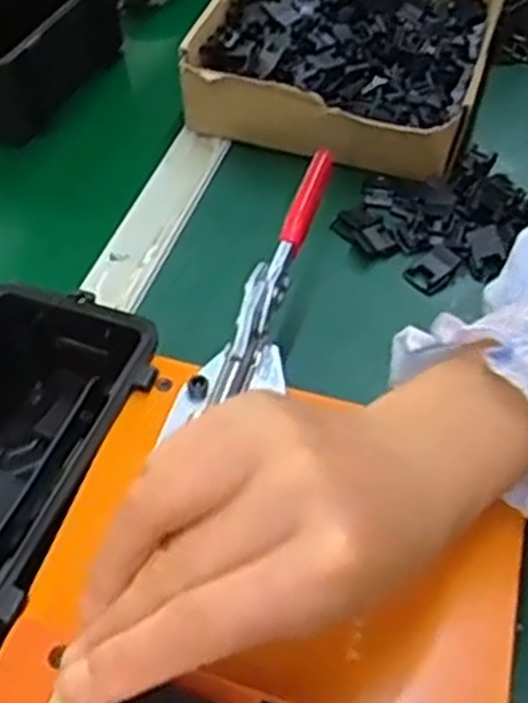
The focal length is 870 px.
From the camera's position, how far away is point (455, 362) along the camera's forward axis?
1.144 ft

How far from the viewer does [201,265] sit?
0.739 metres

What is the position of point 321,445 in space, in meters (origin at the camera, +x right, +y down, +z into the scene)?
(0.018, 0.028, 0.280)

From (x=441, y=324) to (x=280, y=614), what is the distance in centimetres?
14.8

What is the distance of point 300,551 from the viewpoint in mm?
256

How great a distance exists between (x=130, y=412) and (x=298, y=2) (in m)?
0.387

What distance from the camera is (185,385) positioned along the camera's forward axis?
39.4cm

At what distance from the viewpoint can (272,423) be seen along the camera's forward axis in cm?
28.2

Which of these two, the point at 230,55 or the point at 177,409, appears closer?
the point at 177,409

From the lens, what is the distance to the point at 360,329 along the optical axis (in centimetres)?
55.9

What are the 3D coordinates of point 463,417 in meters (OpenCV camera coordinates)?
(0.071, 0.022, 0.322)

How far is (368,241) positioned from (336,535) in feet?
1.111

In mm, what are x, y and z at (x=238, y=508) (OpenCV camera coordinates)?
(-8, 46, 267)

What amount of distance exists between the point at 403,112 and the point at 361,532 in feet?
1.309

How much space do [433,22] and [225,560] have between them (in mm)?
565

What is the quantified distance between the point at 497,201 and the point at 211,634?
1.313 ft

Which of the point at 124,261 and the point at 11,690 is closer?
the point at 11,690

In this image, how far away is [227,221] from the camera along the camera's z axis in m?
0.695

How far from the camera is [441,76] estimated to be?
0.627 m

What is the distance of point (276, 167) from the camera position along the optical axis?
64.8 cm

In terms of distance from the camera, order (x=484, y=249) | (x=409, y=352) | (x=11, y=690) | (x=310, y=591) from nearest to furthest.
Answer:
(x=310, y=591) < (x=11, y=690) < (x=409, y=352) < (x=484, y=249)

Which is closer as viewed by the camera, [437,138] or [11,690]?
[11,690]

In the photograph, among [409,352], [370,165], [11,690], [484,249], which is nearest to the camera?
[11,690]
